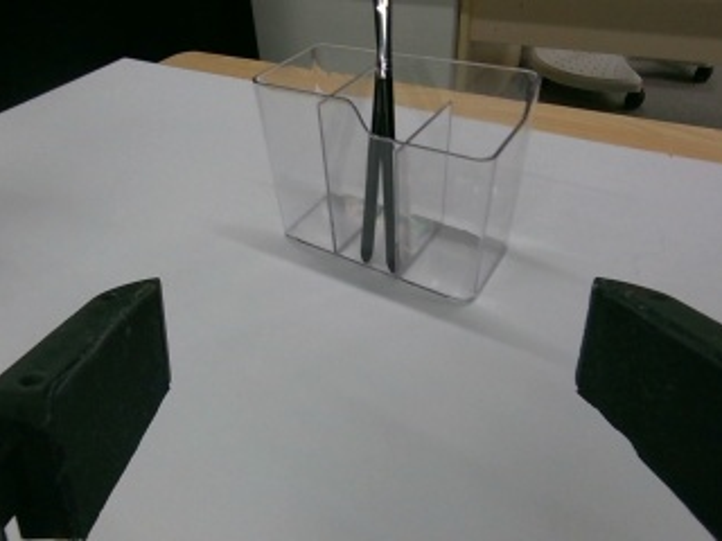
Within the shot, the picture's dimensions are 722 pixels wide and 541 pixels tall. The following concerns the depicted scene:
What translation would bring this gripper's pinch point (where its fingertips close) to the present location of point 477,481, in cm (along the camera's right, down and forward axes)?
(4.3, 7.5, 7.8)

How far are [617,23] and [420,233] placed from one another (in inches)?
50.44

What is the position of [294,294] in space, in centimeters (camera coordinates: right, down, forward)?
(-3.7, 1.3, 27.2)

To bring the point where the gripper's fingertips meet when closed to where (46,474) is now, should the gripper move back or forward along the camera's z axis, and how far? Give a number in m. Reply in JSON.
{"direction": "back", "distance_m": 0.053}

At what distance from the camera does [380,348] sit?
241mm

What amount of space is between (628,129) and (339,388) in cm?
35.2

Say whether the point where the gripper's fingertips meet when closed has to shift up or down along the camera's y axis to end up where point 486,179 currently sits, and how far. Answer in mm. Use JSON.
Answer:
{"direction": "up", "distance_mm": 44}

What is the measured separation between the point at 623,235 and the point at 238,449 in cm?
24.3

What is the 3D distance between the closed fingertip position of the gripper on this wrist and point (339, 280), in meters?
0.17

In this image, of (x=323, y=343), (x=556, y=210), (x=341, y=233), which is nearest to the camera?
(x=323, y=343)

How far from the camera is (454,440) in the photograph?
0.669 feet

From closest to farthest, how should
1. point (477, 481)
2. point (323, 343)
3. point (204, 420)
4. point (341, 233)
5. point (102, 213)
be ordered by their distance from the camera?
point (477, 481) → point (204, 420) → point (323, 343) → point (341, 233) → point (102, 213)

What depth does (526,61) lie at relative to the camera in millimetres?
1851

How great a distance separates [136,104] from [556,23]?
1.17 metres

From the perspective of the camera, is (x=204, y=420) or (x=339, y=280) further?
(x=339, y=280)

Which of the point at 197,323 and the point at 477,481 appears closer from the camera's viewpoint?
the point at 477,481

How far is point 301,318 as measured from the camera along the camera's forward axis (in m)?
0.26

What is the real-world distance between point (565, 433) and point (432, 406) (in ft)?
0.18

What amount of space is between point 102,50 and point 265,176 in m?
1.18

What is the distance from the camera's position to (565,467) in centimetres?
19.4

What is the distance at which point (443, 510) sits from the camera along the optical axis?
183mm

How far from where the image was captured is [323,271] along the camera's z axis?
285 mm

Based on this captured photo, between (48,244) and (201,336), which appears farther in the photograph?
(48,244)

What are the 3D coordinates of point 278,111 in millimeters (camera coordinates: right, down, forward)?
(-42, -81, 246)

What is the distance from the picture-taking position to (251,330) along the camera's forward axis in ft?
0.83

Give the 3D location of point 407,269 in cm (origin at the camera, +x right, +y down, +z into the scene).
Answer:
(2.4, -0.1, 26.6)

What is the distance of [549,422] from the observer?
0.21 m
